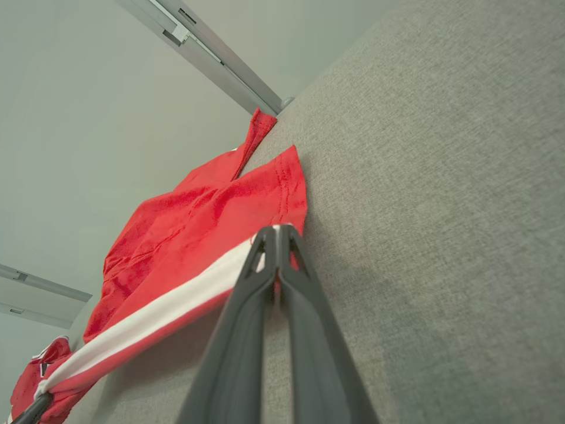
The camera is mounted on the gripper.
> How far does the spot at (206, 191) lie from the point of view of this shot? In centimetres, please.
29.3 centimetres
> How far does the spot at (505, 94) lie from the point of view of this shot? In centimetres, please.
13.2 centimetres
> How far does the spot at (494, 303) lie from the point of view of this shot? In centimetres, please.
10.0 centimetres
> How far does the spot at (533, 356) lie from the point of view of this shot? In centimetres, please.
8.8 centimetres
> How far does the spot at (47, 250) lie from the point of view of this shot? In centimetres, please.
83.9 centimetres
